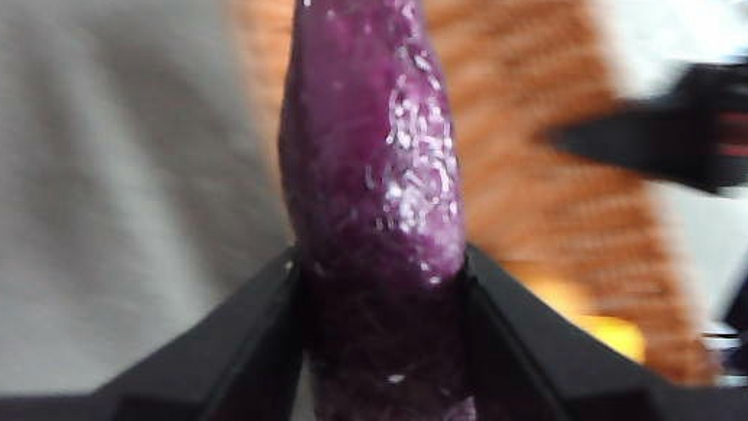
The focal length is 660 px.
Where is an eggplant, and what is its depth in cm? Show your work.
Location: (366, 149)
Endpoints: (279, 146), (452, 127)
Apparent size = √((452 - 279)² + (146 - 127)²) = 174 px
True size ≈ 2.9 cm
Depth = focal length · true size / apparent size = 660 · 2.9 / 174 = 11.0 cm
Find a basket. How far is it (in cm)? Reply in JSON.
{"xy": [514, 36], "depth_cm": 41.3}
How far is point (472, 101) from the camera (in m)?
0.417
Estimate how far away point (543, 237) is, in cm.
39.5
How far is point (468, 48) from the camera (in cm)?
42.5
